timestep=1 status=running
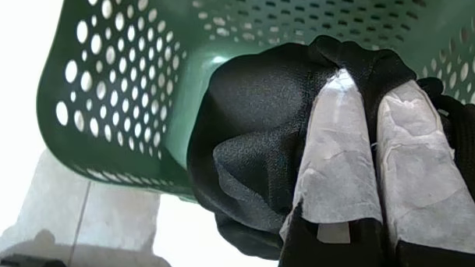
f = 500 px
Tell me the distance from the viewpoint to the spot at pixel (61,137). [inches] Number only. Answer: 18.1
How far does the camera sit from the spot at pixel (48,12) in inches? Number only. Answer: 31.9
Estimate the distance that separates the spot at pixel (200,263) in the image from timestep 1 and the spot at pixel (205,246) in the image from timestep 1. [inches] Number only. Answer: 0.9
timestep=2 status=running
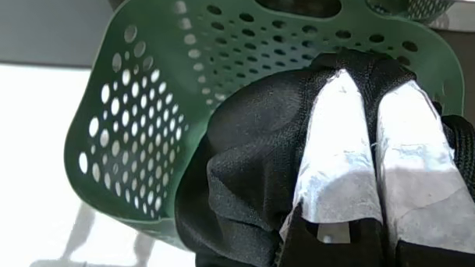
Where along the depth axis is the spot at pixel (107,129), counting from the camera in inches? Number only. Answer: 22.7
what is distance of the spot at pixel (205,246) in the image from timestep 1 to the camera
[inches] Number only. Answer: 27.8
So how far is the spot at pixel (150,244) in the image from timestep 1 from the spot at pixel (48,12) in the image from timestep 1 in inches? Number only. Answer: 15.0
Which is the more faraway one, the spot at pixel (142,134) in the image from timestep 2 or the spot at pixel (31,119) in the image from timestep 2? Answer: spot at pixel (31,119) in the image from timestep 2
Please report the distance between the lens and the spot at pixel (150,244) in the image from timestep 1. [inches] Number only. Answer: 28.2
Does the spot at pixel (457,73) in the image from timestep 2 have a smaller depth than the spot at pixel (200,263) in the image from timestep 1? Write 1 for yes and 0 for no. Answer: 1
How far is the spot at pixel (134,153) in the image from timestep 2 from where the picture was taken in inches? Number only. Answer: 25.0
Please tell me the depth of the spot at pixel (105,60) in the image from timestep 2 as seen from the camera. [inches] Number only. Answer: 21.8
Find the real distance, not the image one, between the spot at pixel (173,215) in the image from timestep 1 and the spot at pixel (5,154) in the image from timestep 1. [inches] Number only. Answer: 9.8
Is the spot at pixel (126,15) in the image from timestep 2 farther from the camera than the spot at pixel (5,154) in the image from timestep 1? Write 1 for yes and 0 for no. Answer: 0
